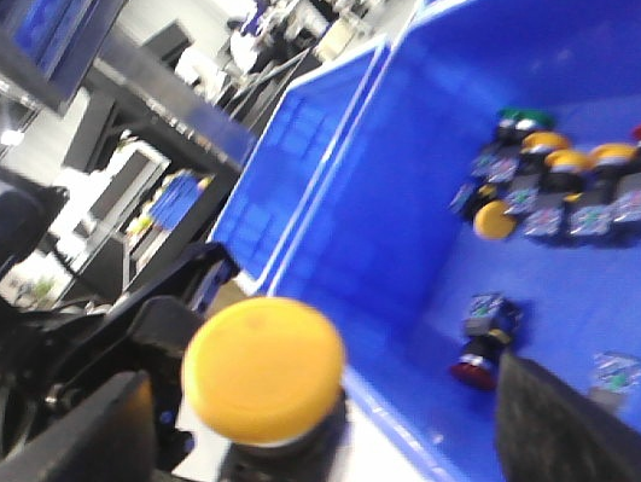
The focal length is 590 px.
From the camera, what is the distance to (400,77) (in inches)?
22.89

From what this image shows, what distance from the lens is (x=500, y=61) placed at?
0.573 m

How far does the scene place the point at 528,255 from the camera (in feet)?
1.646

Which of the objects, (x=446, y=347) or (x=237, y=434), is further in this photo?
(x=446, y=347)

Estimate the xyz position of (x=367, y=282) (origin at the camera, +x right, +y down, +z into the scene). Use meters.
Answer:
(0.047, 0.041, 0.593)

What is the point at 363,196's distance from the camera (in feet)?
1.916

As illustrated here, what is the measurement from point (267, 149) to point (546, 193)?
58.8 cm

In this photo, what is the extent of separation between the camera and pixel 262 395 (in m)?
0.125

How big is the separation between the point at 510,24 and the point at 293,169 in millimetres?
540

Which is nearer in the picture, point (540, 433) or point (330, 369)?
point (540, 433)

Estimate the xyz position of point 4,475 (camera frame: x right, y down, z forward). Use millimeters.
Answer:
(-42, 31, 79)

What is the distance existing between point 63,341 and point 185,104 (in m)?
0.906

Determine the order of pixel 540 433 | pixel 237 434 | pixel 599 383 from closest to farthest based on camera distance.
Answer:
pixel 540 433 → pixel 237 434 → pixel 599 383

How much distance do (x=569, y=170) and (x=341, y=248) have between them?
21.8cm

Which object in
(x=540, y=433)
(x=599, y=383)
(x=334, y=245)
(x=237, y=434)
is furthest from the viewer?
(x=334, y=245)

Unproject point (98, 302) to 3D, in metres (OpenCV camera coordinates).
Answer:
(-0.082, 0.023, 0.221)

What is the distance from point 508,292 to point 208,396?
0.418m

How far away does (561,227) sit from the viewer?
1.507ft

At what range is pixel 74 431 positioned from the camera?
0.292 feet

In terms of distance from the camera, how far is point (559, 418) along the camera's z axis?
0.298ft

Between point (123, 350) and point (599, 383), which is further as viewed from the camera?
point (599, 383)

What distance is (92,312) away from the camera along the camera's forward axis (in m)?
0.215

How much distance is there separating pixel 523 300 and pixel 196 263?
1.083 ft
